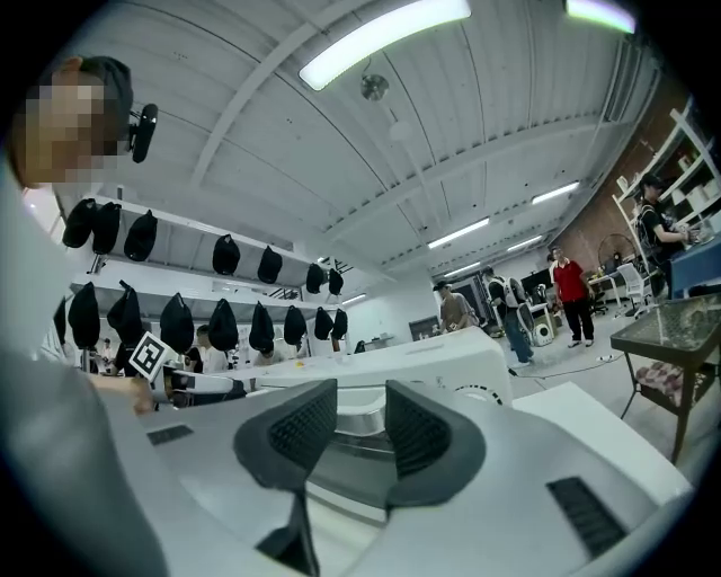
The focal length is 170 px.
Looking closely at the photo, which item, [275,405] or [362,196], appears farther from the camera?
[362,196]

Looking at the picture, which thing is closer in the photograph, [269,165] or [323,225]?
[269,165]

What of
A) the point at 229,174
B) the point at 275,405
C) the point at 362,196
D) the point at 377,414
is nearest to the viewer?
the point at 275,405

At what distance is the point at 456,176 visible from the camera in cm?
191.1

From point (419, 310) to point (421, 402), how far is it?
4394 mm

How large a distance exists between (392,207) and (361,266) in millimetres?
1365

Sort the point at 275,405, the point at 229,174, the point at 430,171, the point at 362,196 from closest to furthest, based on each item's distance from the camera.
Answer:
the point at 275,405
the point at 229,174
the point at 430,171
the point at 362,196

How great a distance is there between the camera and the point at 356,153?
4.883ft

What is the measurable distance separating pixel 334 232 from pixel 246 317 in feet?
6.082

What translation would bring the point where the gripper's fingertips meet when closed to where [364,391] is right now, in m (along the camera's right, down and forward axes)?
(0.011, 0.050, 0.062)

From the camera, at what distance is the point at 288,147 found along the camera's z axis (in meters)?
1.251

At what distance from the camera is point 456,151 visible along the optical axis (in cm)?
153.0

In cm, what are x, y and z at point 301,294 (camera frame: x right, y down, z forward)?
(-71.2, -0.9, 198.3)

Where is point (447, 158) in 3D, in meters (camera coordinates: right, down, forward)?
(1.081, -1.699, 1.628)

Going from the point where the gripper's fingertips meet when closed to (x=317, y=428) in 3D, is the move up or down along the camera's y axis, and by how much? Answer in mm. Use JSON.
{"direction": "down", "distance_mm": 23}

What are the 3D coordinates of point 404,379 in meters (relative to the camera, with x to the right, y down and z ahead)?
(0.042, 0.079, 0.148)

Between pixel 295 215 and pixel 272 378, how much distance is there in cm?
239.3

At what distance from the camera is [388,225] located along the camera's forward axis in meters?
2.829

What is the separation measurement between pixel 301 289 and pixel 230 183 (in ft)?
4.827

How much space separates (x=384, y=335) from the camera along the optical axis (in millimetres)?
4535

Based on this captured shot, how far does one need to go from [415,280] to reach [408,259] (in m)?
0.651

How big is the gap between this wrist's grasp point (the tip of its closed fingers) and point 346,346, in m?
1.456

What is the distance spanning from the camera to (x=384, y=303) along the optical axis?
4.611 m

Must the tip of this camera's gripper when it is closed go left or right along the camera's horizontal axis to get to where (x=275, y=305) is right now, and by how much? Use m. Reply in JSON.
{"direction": "left", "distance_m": 0.542}

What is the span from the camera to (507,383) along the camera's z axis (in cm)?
10.2

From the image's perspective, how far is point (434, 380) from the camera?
132 millimetres

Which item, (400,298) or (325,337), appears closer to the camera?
(325,337)
